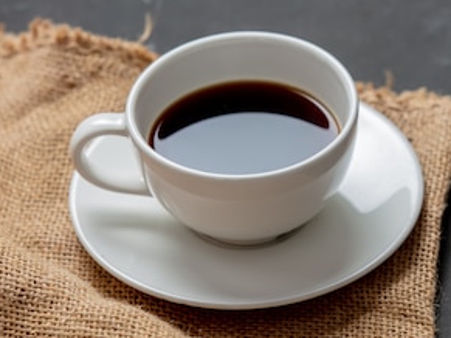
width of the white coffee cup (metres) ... 0.083
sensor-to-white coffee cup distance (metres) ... 0.701
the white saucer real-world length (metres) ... 0.136
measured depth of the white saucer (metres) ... 0.735
